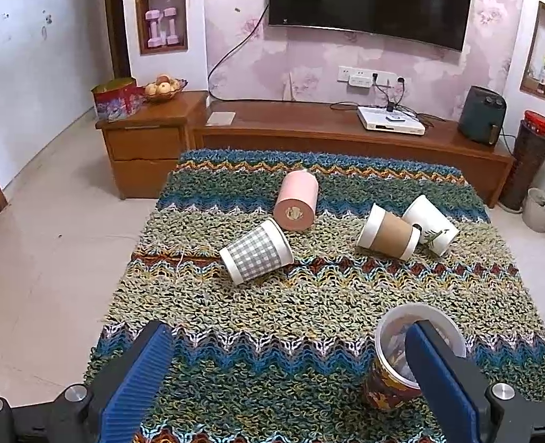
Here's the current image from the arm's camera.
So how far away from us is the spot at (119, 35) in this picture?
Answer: It's about 254.0 centimetres away.
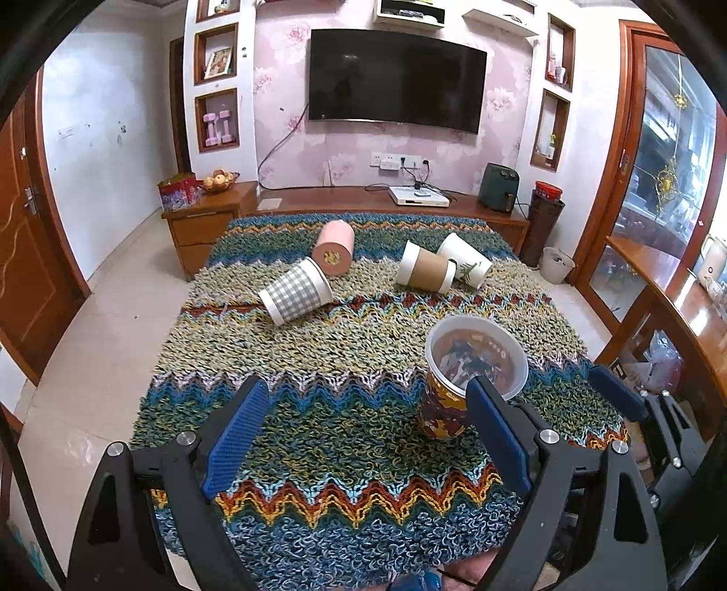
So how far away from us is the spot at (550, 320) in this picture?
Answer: It's about 40.2 centimetres away.
